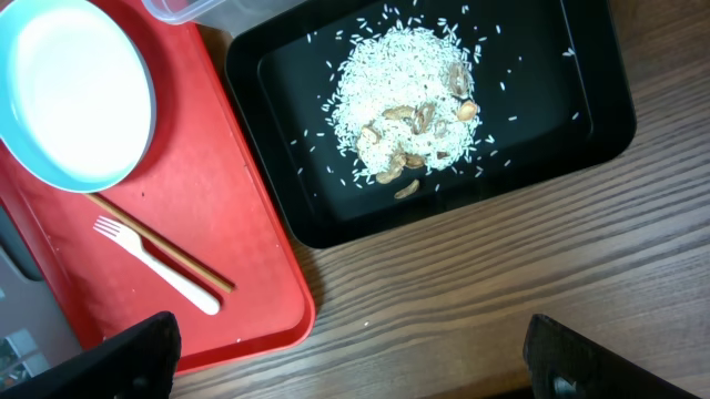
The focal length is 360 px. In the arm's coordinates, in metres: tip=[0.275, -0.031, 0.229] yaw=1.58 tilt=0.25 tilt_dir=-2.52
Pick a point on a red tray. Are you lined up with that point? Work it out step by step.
Red tray: pixel (193, 192)
Spot straight below the gripper: (392, 180)
Offset right in the image ~ -0.198 m
Offset up in the image ~ -0.019 m
Image right, in the arm's axes = (cos(yaw), sin(yaw)) = (cos(1.58), sin(1.58)) = (-0.009, 1.000)
Image up, in the arm's axes = (-sin(yaw), cos(yaw)) = (-1.000, -0.009)
Move = offset right * image right + offset up * image up = -0.198 * (-0.009, 1.000) + (-0.019) * (-1.000, -0.009) = (0.021, -0.198) m
New position = tip + move = (0.275, -0.031) + (0.021, -0.198) = (0.296, -0.229) m
Length of the move = sqrt(0.021**2 + (-0.198)**2) = 0.199 m
Lined up (within 0.02 m)? 0.199 >= 0.02, so no
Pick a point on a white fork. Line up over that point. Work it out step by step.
White fork: pixel (109, 227)
Spot straight below the gripper: (392, 180)
Offset right in the image ~ -0.302 m
Offset up in the image ~ -0.062 m
Image right, in the arm's axes = (cos(yaw), sin(yaw)) = (cos(1.58), sin(1.58)) = (-0.009, 1.000)
Image up, in the arm's axes = (-sin(yaw), cos(yaw)) = (-1.000, -0.009)
Move = offset right * image right + offset up * image up = -0.302 * (-0.009, 1.000) + (-0.062) * (-1.000, -0.009) = (0.065, -0.301) m
New position = tip + move = (0.275, -0.031) + (0.065, -0.301) = (0.340, -0.332) m
Length of the move = sqrt(0.065**2 + (-0.301)**2) = 0.308 m
Already lined up (within 0.02 m)? 0.308 >= 0.02, so no
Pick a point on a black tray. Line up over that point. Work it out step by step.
Black tray: pixel (560, 87)
Spot straight below the gripper: (392, 180)
Offset right in the image ~ 0.130 m
Offset up in the image ~ 0.080 m
Image right, in the arm's axes = (cos(yaw), sin(yaw)) = (cos(1.58), sin(1.58)) = (-0.009, 1.000)
Image up, in the arm's axes = (-sin(yaw), cos(yaw)) = (-1.000, -0.009)
Move = offset right * image right + offset up * image up = 0.130 * (-0.009, 1.000) + 0.080 * (-1.000, -0.009) = (-0.081, 0.129) m
New position = tip + move = (0.275, -0.031) + (-0.081, 0.129) = (0.194, 0.098) m
Length of the move = sqrt((-0.081)**2 + 0.129**2) = 0.152 m
Already lined up (within 0.02 m)? 0.152 >= 0.02, so no
